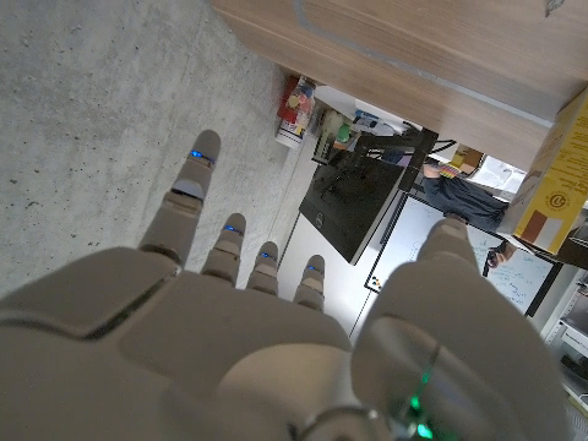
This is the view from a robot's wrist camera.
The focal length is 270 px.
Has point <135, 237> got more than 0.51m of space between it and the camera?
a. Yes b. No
a.
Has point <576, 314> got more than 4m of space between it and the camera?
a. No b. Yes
a.
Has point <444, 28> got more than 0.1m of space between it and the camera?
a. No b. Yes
b.
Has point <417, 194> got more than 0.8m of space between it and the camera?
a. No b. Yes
b.
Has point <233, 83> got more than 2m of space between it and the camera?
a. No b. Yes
a.
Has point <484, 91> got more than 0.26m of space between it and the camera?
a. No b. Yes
b.
